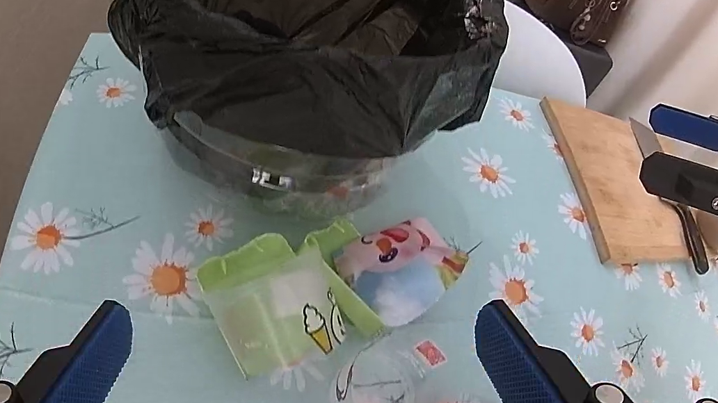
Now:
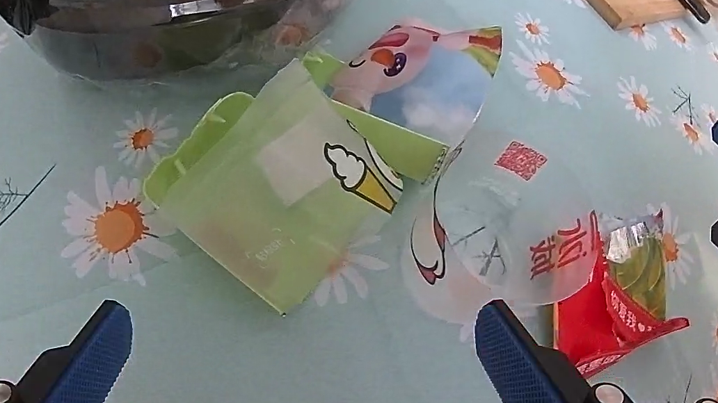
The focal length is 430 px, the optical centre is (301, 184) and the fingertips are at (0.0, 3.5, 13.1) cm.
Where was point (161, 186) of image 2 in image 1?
[208, 277]
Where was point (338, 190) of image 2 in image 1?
[303, 329]
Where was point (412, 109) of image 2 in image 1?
[383, 291]
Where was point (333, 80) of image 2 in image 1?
[346, 246]
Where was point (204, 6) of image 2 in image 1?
[274, 179]
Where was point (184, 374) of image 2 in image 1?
[170, 387]
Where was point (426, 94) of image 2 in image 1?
[397, 285]
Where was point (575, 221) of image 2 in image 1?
out of view
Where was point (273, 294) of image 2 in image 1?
[245, 365]
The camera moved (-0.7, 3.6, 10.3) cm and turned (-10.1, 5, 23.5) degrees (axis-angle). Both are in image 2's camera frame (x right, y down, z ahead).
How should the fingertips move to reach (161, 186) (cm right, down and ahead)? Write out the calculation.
Same point in image 1: (208, 277)
Lens distortion: too large to triangulate
Depth by eye ≈ 18.0 cm
Right of the camera ≈ -6.1 cm
Down from the camera ≈ 0.1 cm
From the fingertips = (right, down, depth) − fingertips = (-6.1, 0.1, 18.0) − (0.0, 3.5, 13.1) = (-6.1, -3.4, 4.9) cm
Between the fingers? no
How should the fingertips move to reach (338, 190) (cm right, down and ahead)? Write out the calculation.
Same point in image 1: (303, 329)
Lens distortion: too large to triangulate
Depth by eye ≈ 13.2 cm
Right of the camera = (x − centre x) × depth / focal length = (338 − 301) × 13.2 / 430 = 1.1 cm
Down from the camera = (y − centre y) × depth / focal length = (190 − 184) × 13.2 / 430 = 0.2 cm
From the fingertips = (right, down, depth) − fingertips = (1.1, 0.2, 13.2) − (0.0, 3.5, 13.1) = (1.1, -3.3, 0.1) cm
Between the fingers? no
